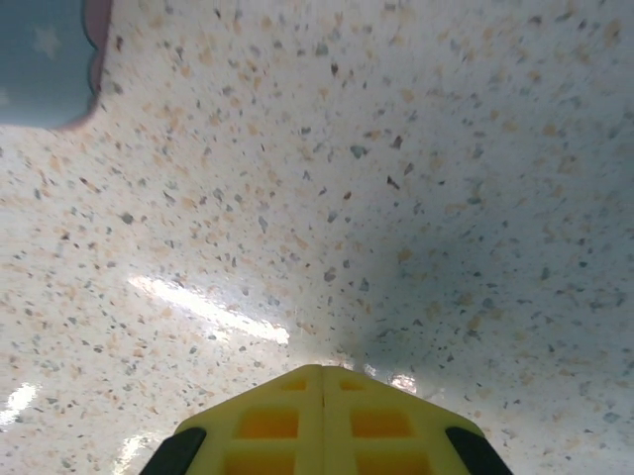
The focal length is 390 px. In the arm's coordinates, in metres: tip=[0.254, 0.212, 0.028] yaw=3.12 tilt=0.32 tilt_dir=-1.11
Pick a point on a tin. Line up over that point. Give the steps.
Tin: pixel (46, 59)
Spot straight below the gripper: (334, 349)
Gap right in the image ≈ -0.064 m
Gap up in the image ≈ 0.078 m
Image right, in the arm's axes = (cos(yaw), sin(yaw)) = (cos(3.12), sin(3.12)) = (-1.000, 0.022)
Image up, in the arm's axes = (-sin(yaw), cos(yaw)) = (-0.022, -1.000)
Move = gap right × image right + gap up × image up = -0.064 × (-1.000, 0.022) + 0.078 × (-0.022, -1.000) = (0.062, -0.079) m
Goal = tip + move = (0.254, 0.212) + (0.062, -0.079) = (0.316, 0.133) m
Length of the move = √(0.062² + (-0.079)²) = 0.100 m
Lined up already (within 0.02 m)? 0.100 ≥ 0.02, so no
